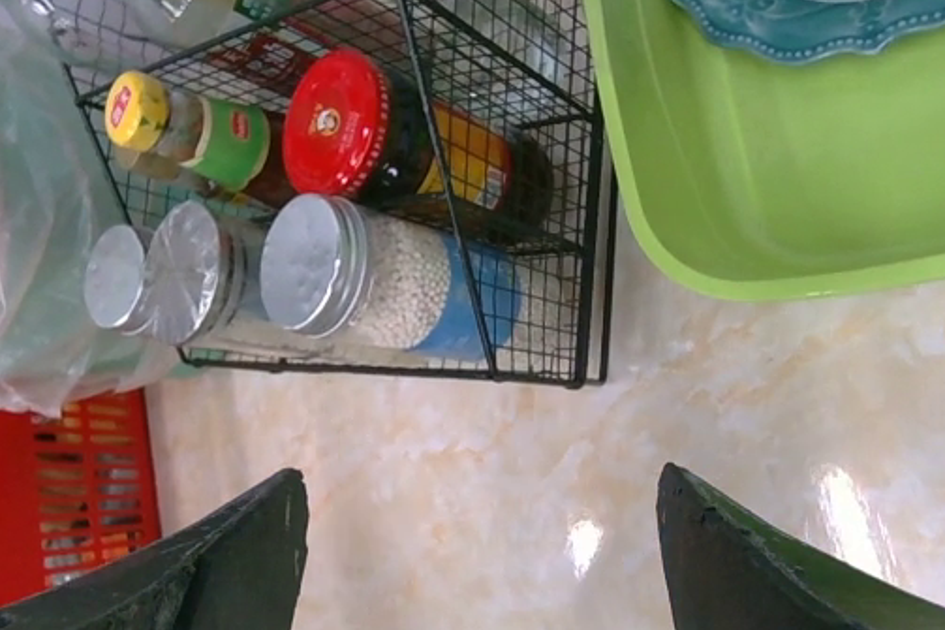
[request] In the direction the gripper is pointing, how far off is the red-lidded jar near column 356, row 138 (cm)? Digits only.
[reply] 19.3
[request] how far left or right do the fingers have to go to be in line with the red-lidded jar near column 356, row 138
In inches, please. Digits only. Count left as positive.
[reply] 2.2
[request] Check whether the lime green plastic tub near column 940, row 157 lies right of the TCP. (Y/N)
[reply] Y.
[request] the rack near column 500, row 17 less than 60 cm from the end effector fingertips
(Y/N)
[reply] Y.
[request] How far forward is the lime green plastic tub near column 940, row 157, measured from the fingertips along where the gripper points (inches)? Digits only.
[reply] 8.0
